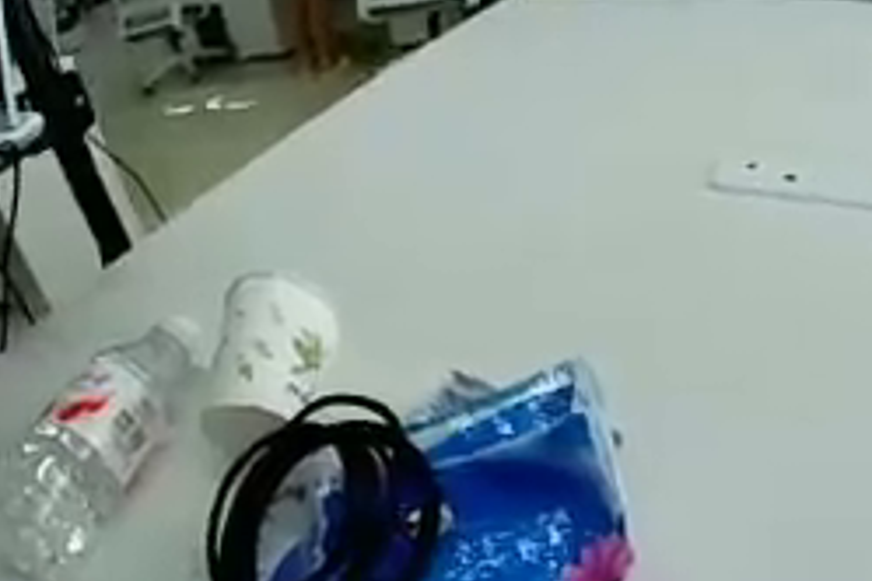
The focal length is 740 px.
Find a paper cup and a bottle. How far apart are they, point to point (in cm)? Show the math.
Paper cup: pixel (278, 323), depth ≈ 36.8 cm
Bottle: pixel (85, 449), depth ≈ 34.6 cm
Difference in the image plane ≈ 11.7 cm
Depth difference = 36.8 - 34.6 = 2.2 cm
Distance = √(difference in the image plane² + depth difference²) = √(11.7² + 2.2²) = 11.9 cm
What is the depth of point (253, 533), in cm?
31.3
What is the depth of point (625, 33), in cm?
85.2
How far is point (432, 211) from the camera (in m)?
0.561
